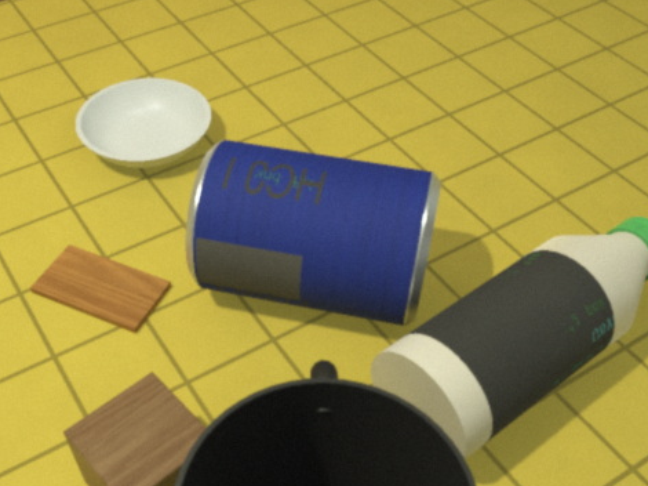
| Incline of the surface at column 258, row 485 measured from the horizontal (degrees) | 85° |
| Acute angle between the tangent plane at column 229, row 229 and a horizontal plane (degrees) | 53° |
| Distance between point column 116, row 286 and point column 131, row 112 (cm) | 14.5cm |
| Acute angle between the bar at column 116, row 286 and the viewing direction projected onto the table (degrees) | 69° |
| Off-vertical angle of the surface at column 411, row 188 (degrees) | 89° |
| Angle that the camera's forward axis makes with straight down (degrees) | 45° |
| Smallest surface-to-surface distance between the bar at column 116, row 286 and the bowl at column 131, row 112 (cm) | 5.8cm |
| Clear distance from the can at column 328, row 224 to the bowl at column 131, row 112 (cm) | 4.9cm |
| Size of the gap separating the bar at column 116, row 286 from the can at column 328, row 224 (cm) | 1.7cm |
